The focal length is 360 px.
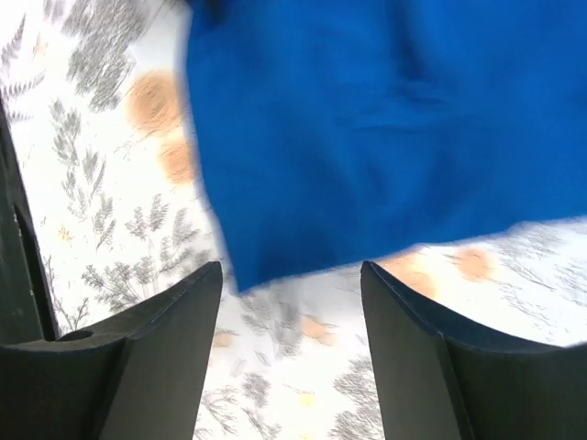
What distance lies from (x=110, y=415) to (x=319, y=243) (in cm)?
16.9

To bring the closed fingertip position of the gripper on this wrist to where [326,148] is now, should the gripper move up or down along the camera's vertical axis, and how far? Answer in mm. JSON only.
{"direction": "up", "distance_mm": 64}

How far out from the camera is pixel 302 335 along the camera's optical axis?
0.232 m

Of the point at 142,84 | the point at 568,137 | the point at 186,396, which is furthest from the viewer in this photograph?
the point at 142,84

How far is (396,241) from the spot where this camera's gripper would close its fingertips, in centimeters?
9.3

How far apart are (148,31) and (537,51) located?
240 mm

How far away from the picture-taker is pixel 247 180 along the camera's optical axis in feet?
0.738

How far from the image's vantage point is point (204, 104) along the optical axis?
8.95 inches

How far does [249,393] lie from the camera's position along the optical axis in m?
0.238

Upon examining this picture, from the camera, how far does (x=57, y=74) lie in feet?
0.805

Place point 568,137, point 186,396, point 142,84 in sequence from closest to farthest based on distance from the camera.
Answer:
point 186,396 < point 568,137 < point 142,84

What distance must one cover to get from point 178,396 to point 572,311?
0.752ft

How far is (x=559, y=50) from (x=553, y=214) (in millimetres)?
93

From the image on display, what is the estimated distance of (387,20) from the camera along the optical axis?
0.208m

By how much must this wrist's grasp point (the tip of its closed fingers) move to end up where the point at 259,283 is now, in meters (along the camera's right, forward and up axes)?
(-0.021, 0.083, -0.019)

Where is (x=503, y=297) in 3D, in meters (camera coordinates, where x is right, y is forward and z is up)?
(0.127, 0.217, -0.045)

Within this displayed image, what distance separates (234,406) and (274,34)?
238 mm

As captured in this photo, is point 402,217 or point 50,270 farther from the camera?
point 50,270

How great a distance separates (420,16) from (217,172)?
0.149 meters

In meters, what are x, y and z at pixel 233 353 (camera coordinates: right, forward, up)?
(-0.040, 0.238, -0.086)

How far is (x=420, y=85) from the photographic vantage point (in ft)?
0.671

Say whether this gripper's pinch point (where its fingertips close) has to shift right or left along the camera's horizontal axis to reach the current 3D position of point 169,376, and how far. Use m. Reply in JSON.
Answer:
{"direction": "left", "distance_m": 0.029}

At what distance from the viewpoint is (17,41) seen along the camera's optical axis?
24.8 cm

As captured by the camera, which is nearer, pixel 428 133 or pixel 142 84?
pixel 428 133

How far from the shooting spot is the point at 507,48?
20.3 cm

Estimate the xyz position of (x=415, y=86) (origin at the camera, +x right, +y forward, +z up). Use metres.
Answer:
(0.070, 0.206, 0.079)

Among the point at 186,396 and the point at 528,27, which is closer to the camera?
the point at 186,396
